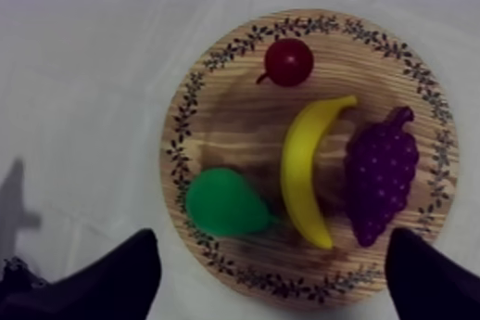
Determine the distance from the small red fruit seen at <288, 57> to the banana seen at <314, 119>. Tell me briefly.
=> Close to 0.062 meters.
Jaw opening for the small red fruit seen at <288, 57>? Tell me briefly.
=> Roughly 0.046 meters.
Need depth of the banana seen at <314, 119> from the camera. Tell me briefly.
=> Maybe 0.327 meters.
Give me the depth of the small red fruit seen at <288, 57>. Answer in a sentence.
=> It's 0.320 meters away.
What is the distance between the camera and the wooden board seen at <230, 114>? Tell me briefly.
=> 0.364 meters or so.
